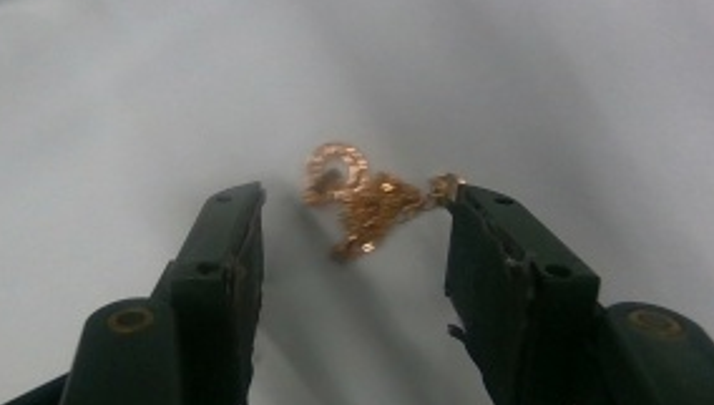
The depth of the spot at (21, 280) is 4.2 in.
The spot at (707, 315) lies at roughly 4.8 in from the camera.
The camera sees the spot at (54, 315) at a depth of 4.2 in.
